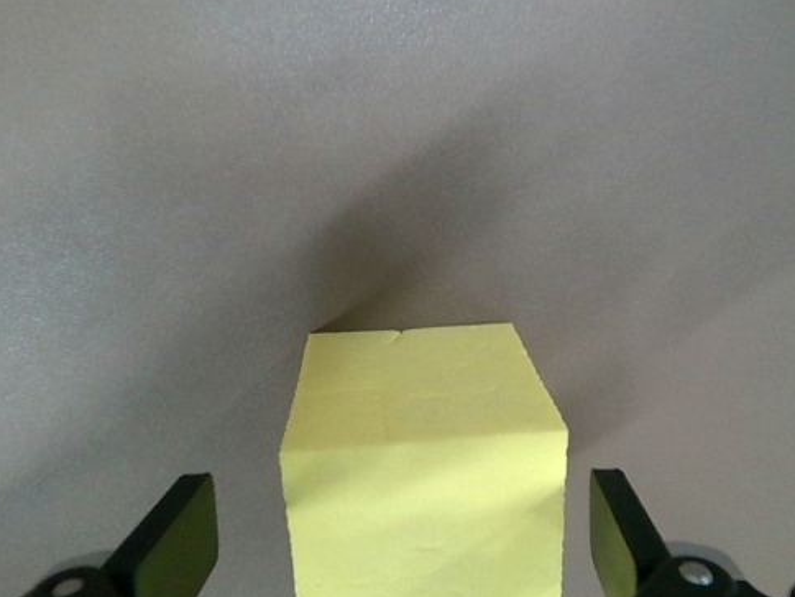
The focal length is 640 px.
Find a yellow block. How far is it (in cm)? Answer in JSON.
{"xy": [426, 444], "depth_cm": 13.9}
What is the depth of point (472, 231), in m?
0.185
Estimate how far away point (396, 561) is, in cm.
14.6
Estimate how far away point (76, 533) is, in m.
0.198
